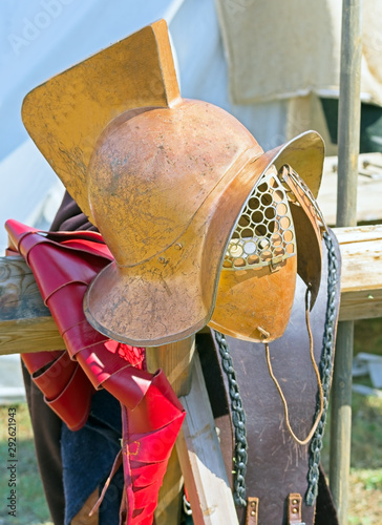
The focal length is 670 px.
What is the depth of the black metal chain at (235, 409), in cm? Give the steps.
Edges: (225, 338), (245, 506)
True size ≈ 32.8 cm
Size in pixels = √((245 − 225)² + (506 − 338)²) = 169 px
Distance from the camera = focal length × true size ÷ size in pixels = 670 × 32.8 ÷ 169 = 130.0 cm
